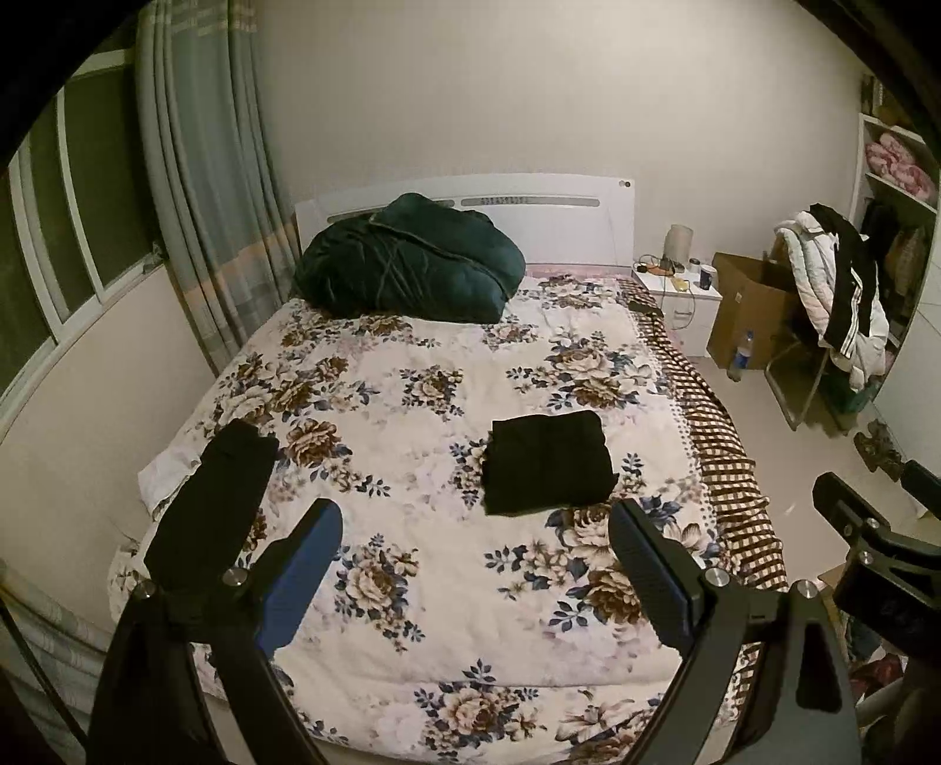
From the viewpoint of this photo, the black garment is 80.5 centimetres away.
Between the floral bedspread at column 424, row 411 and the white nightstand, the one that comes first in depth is the floral bedspread.
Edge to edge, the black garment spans 30.4 centimetres.
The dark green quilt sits 128.8 centimetres from the camera.
